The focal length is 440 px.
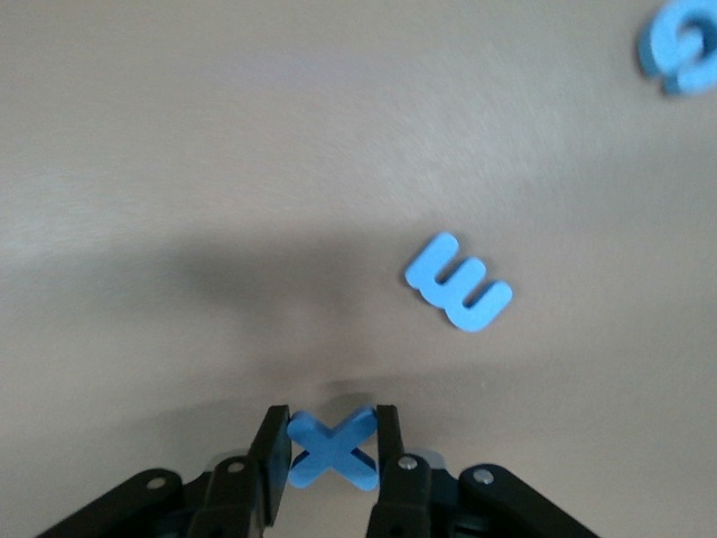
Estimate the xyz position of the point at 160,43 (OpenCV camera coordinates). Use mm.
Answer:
(-72, -82, 154)

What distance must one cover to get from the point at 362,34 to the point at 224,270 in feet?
0.327

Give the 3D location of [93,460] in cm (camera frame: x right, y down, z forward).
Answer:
(-11.0, 7.8, 17.7)

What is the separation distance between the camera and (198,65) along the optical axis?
15.5 centimetres

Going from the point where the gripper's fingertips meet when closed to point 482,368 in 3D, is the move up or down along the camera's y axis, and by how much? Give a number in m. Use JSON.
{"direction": "up", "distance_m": 0.022}

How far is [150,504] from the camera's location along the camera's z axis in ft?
0.329

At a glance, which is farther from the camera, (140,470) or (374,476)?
(140,470)

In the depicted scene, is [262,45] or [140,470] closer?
[262,45]

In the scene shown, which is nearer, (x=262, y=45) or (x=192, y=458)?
(x=262, y=45)

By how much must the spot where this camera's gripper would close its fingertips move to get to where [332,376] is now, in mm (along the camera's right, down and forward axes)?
(0, -18, 7)

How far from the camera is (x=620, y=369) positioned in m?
0.168

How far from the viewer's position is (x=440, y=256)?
15.7 cm

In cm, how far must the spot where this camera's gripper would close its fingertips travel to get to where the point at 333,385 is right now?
1.6

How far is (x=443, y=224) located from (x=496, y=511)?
97 millimetres

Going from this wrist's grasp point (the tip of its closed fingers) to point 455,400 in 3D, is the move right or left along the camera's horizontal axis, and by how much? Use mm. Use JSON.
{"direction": "right", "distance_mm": 48}

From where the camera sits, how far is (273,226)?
163 millimetres

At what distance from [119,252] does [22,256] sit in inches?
1.49

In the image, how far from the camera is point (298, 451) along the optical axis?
0.563 feet

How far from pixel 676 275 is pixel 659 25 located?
0.088m

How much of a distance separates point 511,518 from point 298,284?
0.104 meters

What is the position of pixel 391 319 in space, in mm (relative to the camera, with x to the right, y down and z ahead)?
(12, 19, 167)

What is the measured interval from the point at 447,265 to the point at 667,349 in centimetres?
9.2

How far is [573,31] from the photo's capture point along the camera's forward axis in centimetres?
15.1

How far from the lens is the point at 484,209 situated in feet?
0.526

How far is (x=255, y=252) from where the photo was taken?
6.47 inches
